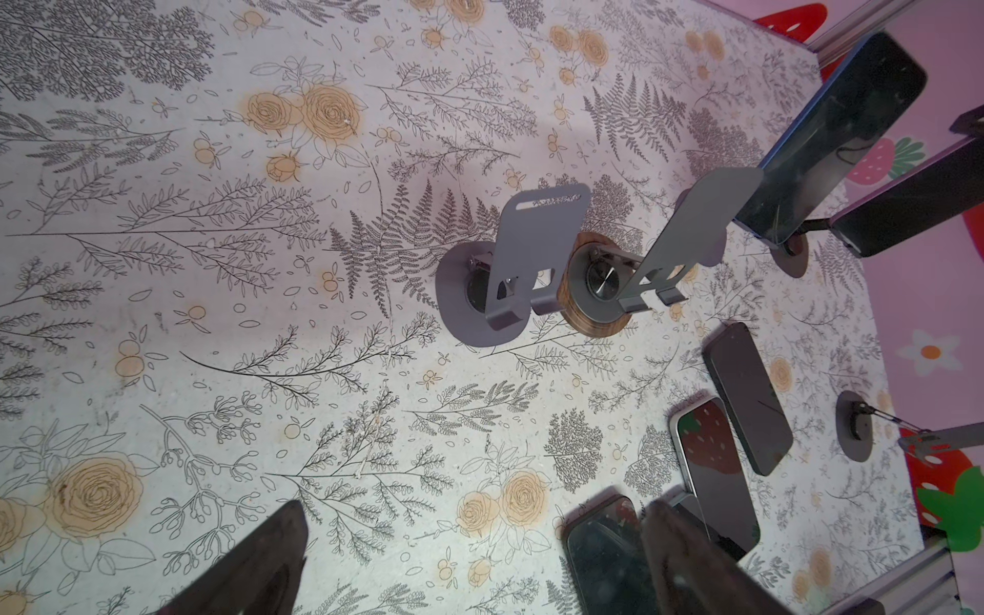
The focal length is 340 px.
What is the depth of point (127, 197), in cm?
21.0
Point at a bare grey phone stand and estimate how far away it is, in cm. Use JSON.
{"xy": [466, 272], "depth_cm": 28.3}
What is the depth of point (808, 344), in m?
0.439
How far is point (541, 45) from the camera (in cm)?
34.6
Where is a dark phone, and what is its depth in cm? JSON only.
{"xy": [719, 509], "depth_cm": 33.3}
